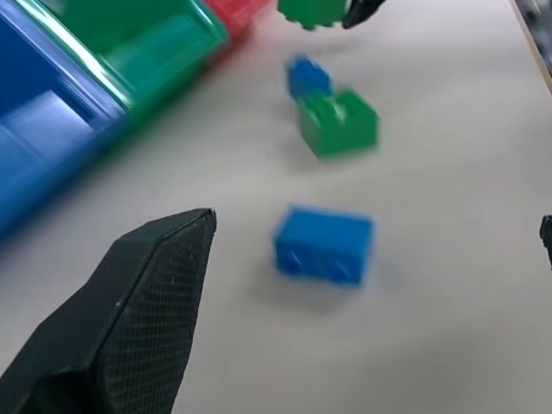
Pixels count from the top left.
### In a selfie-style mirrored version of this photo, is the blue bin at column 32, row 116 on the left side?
No

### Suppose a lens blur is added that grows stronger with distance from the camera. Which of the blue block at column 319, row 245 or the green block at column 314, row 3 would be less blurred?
The blue block

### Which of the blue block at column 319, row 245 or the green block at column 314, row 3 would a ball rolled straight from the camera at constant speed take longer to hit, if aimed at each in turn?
The green block

